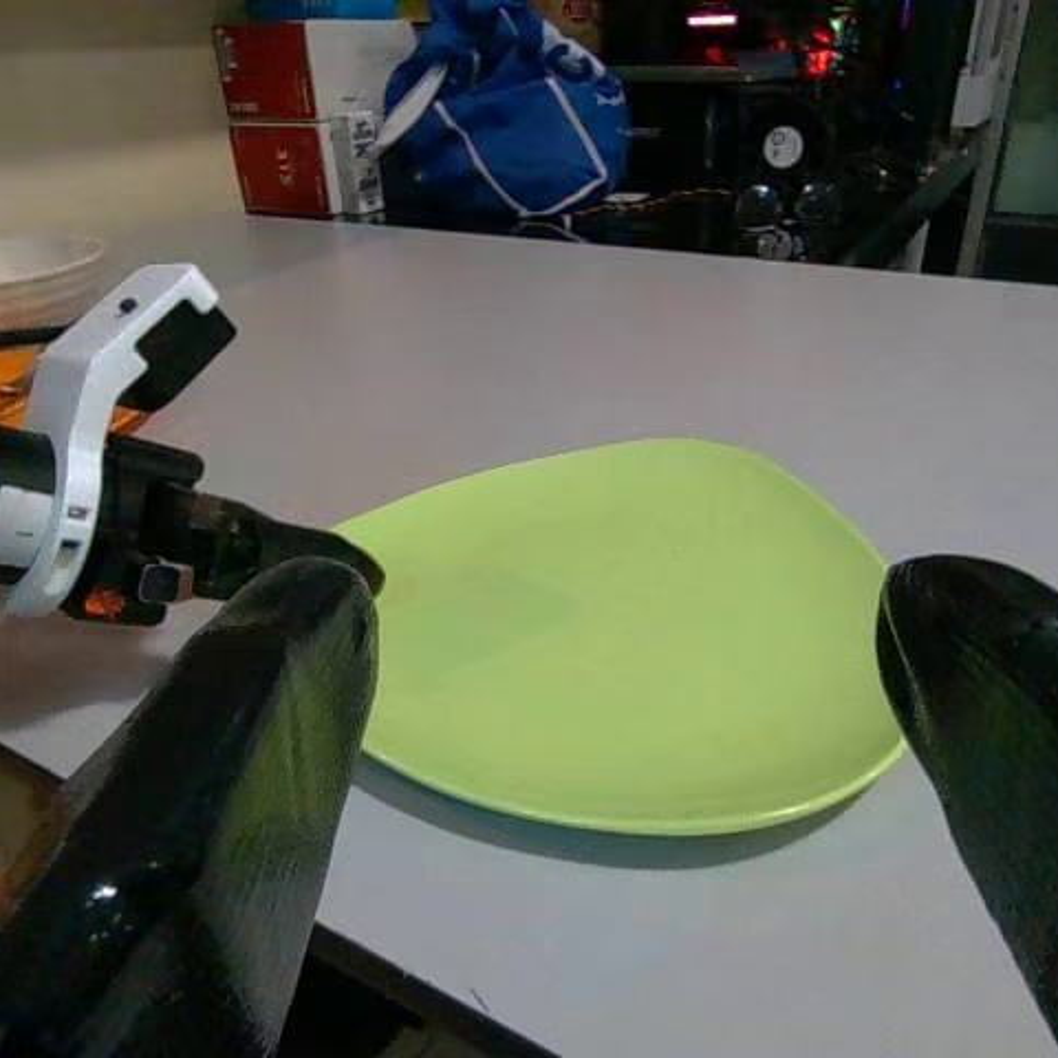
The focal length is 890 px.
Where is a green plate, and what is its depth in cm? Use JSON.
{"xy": [629, 629], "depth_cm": 30.2}
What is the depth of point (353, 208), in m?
1.058
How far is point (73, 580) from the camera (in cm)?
24.3
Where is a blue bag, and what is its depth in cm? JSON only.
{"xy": [505, 115], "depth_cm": 97.4}
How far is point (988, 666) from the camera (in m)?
0.076
